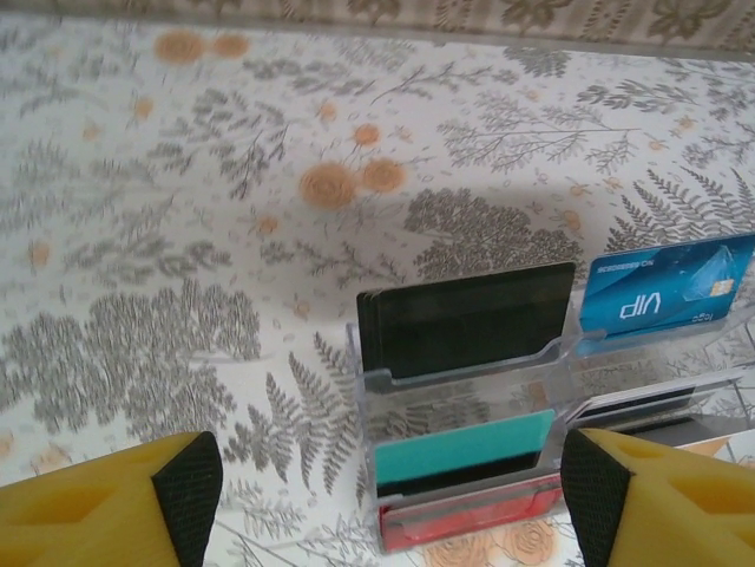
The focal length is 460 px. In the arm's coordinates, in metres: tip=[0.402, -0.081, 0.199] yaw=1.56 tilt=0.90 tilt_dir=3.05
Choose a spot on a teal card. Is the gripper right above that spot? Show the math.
Teal card: at (466, 447)
Going straight down, the gripper lands at: (359, 484)
Offset right in the picture ≈ 0.047 m
Offset up in the picture ≈ 0.014 m
Picture right, in the arm's axes = (cos(yaw), sin(yaw)) = (cos(1.56), sin(1.56)) = (0.011, 1.000)
Picture up, in the arm's axes = (-sin(yaw), cos(yaw)) = (-1.000, 0.011)
Move = offset right × picture right + offset up × picture up = 0.047 × (0.011, 1.000) + 0.014 × (-1.000, 0.011) = (-0.013, 0.047) m
Goal = tip + move = (0.402, -0.081) + (-0.013, 0.047) = (0.389, -0.034) m
Distance to move = √((-0.013)² + 0.047²) = 0.049 m
Lined up (within 0.02 m)? 0.049 ≥ 0.02, so no
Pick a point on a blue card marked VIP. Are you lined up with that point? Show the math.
Blue card marked VIP: at (667, 297)
Going straight down, the gripper lands at: (359, 484)
Offset right in the picture ≈ 0.142 m
Offset up in the picture ≈ 0.078 m
Picture right, in the arm's axes = (cos(yaw), sin(yaw)) = (cos(1.56), sin(1.56)) = (0.011, 1.000)
Picture up, in the arm's axes = (-sin(yaw), cos(yaw)) = (-1.000, 0.011)
Move = offset right × picture right + offset up × picture up = 0.142 × (0.011, 1.000) + 0.078 × (-1.000, 0.011) = (-0.076, 0.143) m
Goal = tip + move = (0.402, -0.081) + (-0.076, 0.143) = (0.326, 0.062) m
Distance to move = √((-0.076)² + 0.143²) = 0.162 m
Lined up (within 0.02 m)? 0.162 ≥ 0.02, so no
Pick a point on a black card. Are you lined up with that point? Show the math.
Black card: at (466, 320)
Going straight down, the gripper lands at: (359, 484)
Offset right in the picture ≈ 0.040 m
Offset up in the picture ≈ 0.059 m
Picture right, in the arm's axes = (cos(yaw), sin(yaw)) = (cos(1.56), sin(1.56)) = (0.011, 1.000)
Picture up, in the arm's axes = (-sin(yaw), cos(yaw)) = (-1.000, 0.011)
Move = offset right × picture right + offset up × picture up = 0.040 × (0.011, 1.000) + 0.059 × (-1.000, 0.011) = (-0.059, 0.041) m
Goal = tip + move = (0.402, -0.081) + (-0.059, 0.041) = (0.343, -0.040) m
Distance to move = √((-0.059)² + 0.041²) = 0.072 m
Lined up (within 0.02 m)? 0.072 ≥ 0.02, so no
